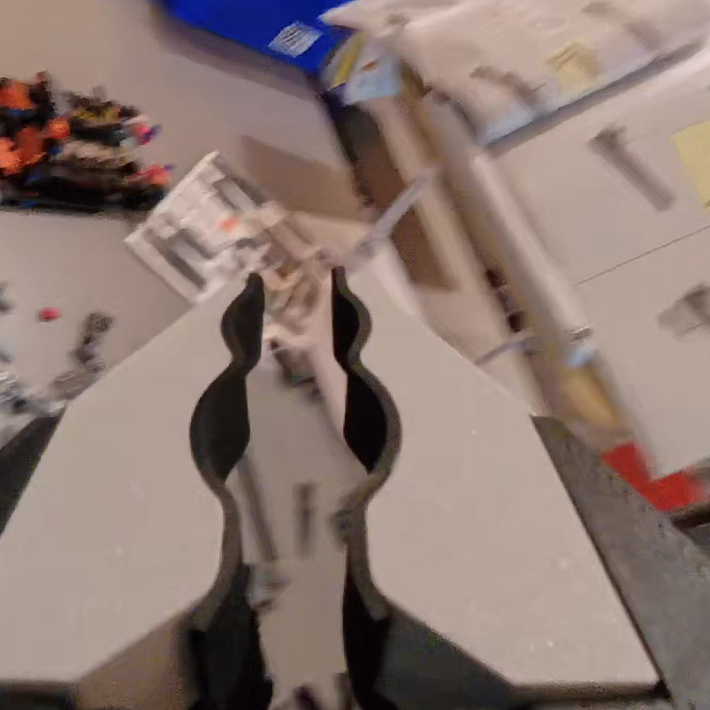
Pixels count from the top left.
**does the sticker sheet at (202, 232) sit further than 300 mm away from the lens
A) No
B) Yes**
B

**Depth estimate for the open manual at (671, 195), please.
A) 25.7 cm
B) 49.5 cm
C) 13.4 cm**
B

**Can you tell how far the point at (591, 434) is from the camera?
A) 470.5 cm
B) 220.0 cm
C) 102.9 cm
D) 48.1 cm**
C

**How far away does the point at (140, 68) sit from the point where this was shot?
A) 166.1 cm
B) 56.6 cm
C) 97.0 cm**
B

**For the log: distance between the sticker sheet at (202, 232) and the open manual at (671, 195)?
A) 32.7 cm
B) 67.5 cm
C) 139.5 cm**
A

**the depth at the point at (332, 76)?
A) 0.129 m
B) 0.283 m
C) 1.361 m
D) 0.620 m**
D

